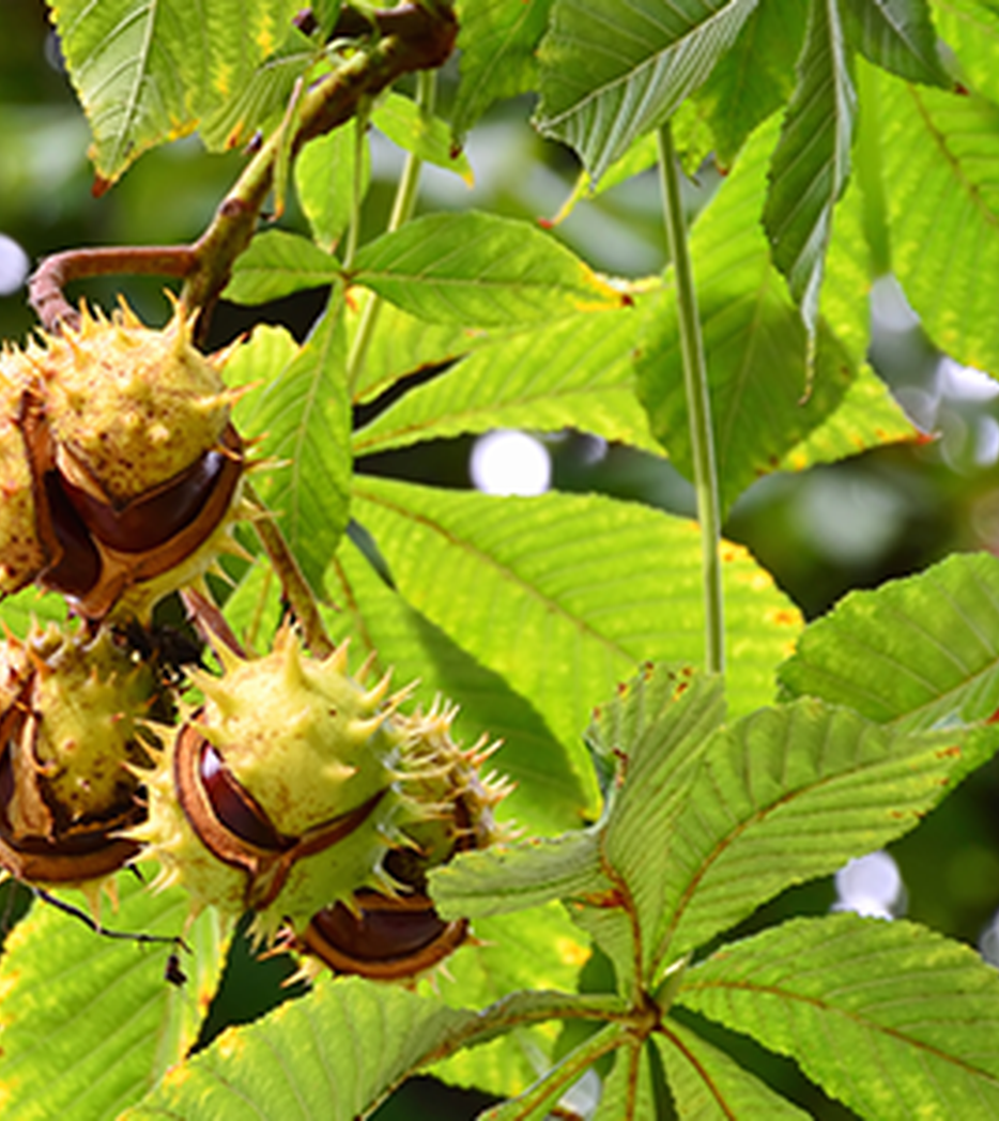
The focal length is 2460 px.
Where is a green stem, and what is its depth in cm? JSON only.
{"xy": [694, 403], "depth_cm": 53.8}
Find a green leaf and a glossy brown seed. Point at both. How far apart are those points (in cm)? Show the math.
Green leaf: at (570, 590), depth ≈ 62.4 cm
Glossy brown seed: at (384, 936), depth ≈ 48.3 cm
Difference across the image ≈ 7.8 cm
Depth difference = 62.4 - 48.3 = 14.1 cm
Straight-line distance = sqrt(difference across the image^2 + depth difference^2) = sqrt(7.8^2 + 14.1^2) = 16.1 cm
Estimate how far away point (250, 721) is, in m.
0.459
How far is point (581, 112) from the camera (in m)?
0.460
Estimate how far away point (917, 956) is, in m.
0.452
